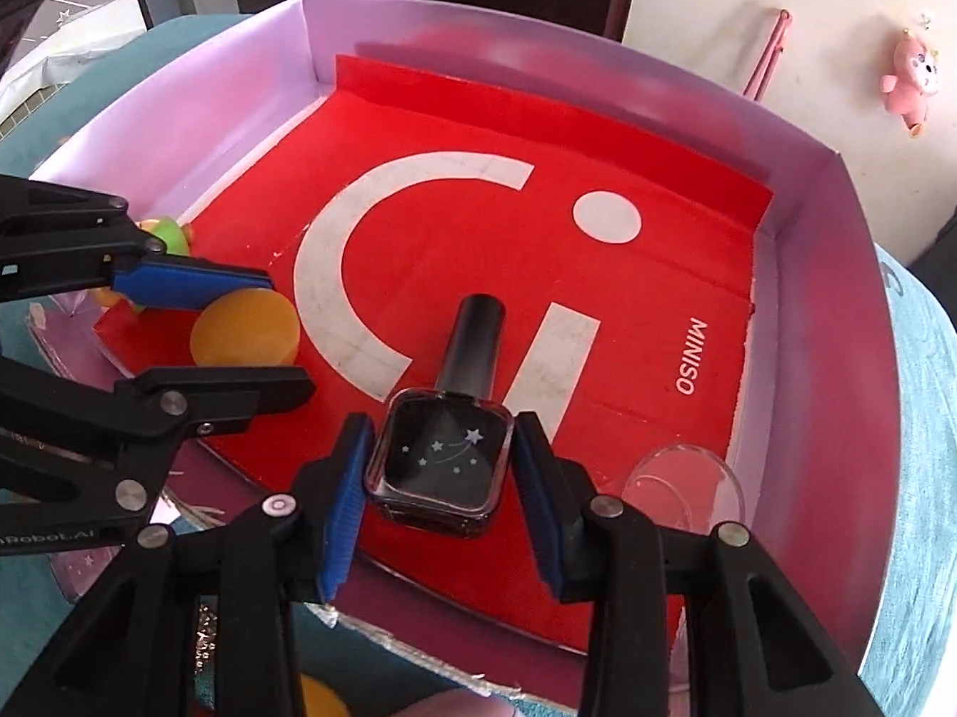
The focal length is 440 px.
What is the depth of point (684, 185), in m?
0.183
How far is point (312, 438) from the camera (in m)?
0.134
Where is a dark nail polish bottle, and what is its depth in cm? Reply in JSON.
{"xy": [440, 460], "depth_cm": 9.7}
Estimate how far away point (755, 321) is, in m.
0.155
